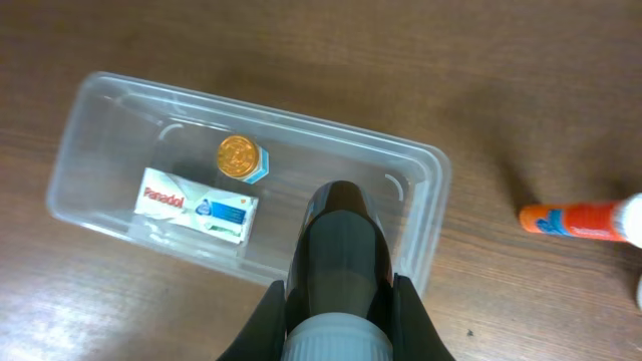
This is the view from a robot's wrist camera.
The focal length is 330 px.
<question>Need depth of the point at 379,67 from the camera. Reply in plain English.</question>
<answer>By my estimate, the point at 379,67 is 355 mm from the camera.</answer>
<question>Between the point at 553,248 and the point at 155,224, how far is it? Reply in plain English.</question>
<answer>In the real scene, the point at 155,224 and the point at 553,248 are separated by 405 mm, point to point.</answer>
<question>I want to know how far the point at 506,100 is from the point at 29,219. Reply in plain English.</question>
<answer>The estimated distance from the point at 29,219 to the point at 506,100 is 562 mm.</answer>
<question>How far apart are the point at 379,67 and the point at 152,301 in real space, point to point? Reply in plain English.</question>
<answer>The vector from the point at 379,67 to the point at 152,301 has a length of 361 mm.</answer>
